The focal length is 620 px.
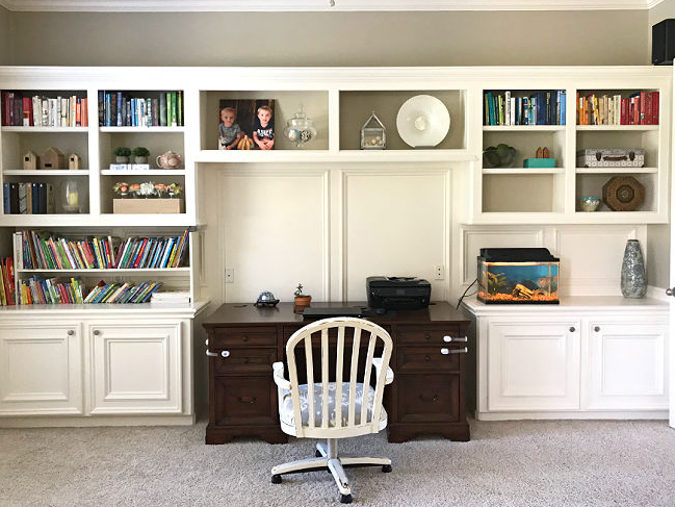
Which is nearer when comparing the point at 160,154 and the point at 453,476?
the point at 453,476

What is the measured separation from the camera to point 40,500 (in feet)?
9.58

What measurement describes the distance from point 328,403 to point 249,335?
888 mm

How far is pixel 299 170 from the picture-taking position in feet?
13.9

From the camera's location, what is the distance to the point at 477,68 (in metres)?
3.90

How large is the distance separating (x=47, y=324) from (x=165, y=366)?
775 mm

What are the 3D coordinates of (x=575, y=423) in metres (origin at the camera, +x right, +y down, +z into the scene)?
(1.49, 1.06, 3.88)

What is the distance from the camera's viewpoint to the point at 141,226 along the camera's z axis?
13.5 ft

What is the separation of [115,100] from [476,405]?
3045mm

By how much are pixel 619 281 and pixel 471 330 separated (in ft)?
3.74

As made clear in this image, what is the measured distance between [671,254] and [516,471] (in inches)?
65.1

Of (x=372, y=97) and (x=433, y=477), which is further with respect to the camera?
(x=372, y=97)

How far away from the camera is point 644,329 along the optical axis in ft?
12.8

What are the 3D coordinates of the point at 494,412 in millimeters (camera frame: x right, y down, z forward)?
(995, 1007, 3919)

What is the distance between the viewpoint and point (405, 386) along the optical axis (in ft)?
11.9

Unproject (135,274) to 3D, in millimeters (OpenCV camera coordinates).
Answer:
(-1394, 143, 4262)

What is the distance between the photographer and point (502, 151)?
4.10 metres

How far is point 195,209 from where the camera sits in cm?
395

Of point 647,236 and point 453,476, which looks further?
point 647,236

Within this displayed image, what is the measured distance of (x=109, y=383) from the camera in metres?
3.87

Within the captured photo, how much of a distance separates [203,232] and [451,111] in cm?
190
